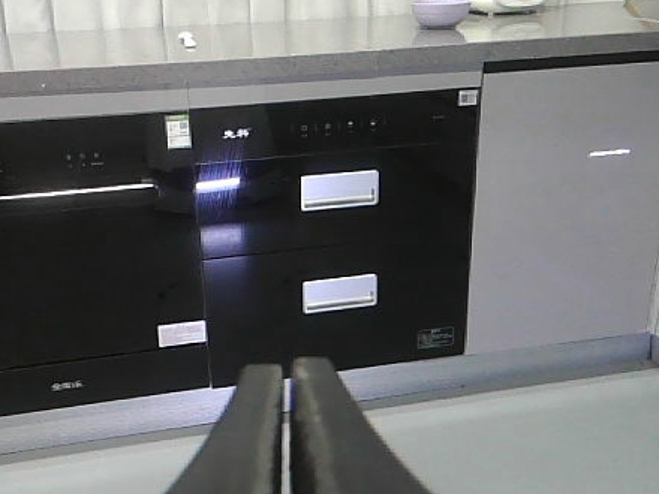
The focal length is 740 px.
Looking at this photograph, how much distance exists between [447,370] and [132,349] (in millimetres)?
730

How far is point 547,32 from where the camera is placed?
159.8cm

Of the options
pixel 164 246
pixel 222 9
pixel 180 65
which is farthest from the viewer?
pixel 222 9

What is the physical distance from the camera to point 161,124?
1.389m

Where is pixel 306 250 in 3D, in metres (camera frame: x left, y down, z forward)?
(0.048, 0.008, 1.569)

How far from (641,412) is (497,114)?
760mm

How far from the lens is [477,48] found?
1.476m

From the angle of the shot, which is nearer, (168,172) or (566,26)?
(168,172)

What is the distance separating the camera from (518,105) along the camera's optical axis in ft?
5.097

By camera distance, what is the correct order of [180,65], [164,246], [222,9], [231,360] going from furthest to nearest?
1. [222,9]
2. [231,360]
3. [164,246]
4. [180,65]

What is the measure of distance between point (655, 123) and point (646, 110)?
0.132 feet

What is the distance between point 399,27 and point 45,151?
871 mm

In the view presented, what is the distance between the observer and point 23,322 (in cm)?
146.2

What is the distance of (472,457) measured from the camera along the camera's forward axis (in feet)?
5.246

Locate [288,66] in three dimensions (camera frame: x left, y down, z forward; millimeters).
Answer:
(77, -339, 1394)

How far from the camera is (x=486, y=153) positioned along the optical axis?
5.184 ft

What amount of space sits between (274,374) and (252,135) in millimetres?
1353

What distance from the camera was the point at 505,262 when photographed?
1.700 metres

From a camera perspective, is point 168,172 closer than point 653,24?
Yes

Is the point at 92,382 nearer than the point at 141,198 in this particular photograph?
No

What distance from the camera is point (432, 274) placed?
1.668 meters

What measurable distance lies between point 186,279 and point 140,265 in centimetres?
9.9

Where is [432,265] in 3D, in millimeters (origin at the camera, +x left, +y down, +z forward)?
(-224, 41, 1659)
